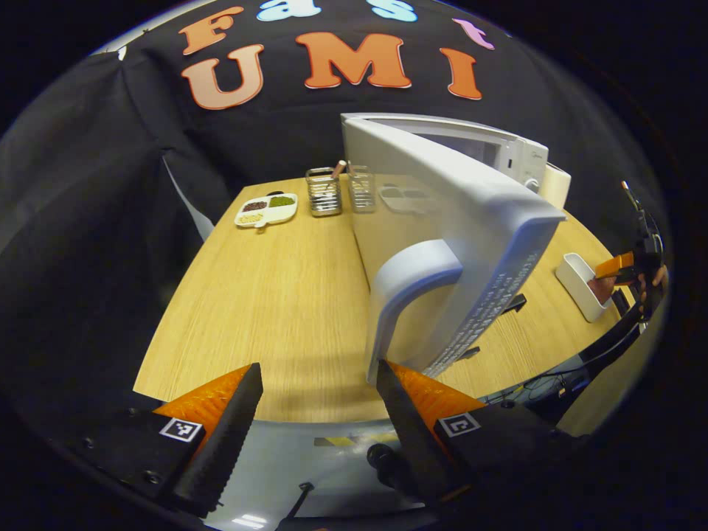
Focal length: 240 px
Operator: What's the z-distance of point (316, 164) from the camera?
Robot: about 83 cm
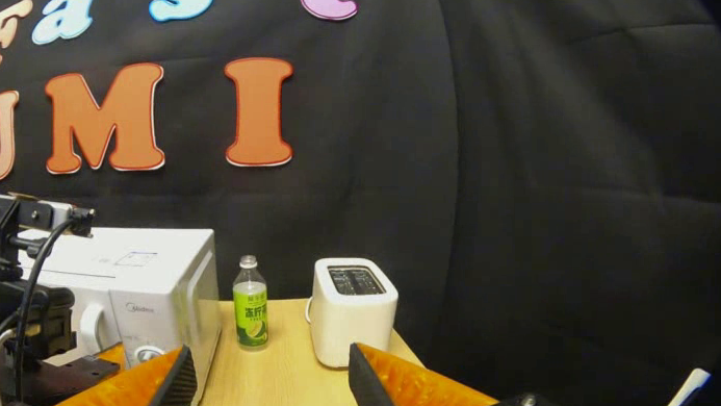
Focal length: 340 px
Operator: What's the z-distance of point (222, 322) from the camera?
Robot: about 59 cm
